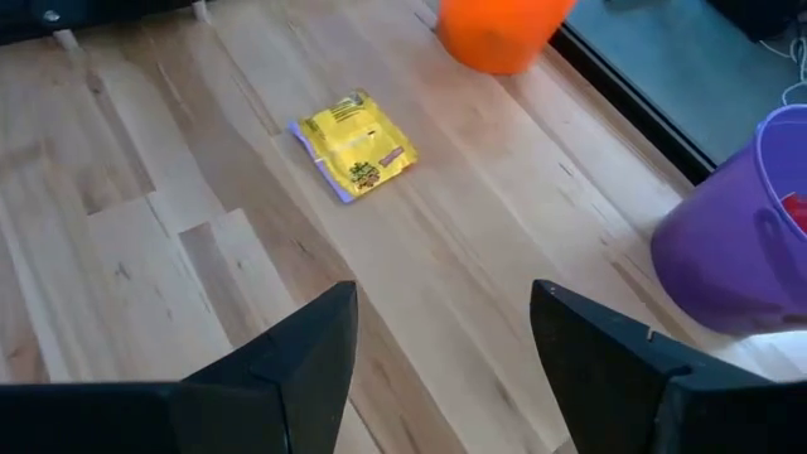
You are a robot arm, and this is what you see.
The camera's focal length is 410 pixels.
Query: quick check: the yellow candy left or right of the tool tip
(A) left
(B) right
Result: A
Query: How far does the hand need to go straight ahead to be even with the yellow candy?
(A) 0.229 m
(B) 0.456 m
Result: A
